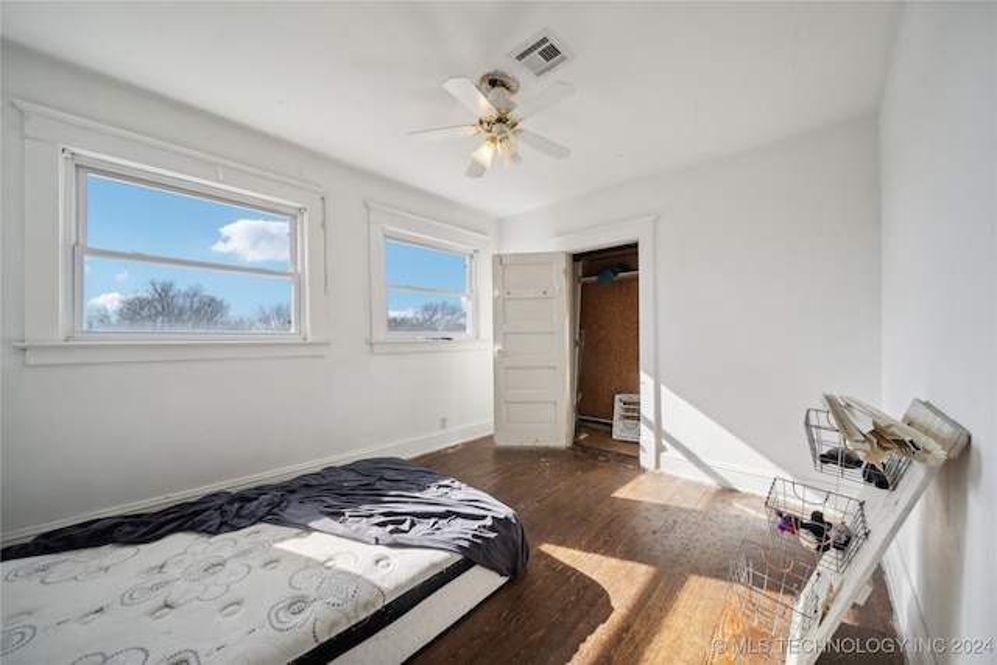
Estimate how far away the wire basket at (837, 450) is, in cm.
122.0
